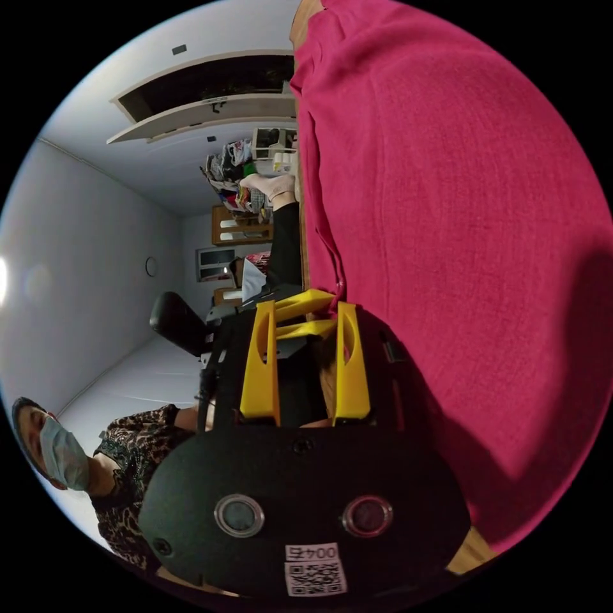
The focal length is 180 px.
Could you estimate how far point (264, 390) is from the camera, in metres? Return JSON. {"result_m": 0.066}
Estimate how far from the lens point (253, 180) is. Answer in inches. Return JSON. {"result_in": 23.7}
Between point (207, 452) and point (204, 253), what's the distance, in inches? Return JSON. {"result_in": 220.9}
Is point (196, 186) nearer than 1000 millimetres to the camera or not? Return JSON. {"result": false}
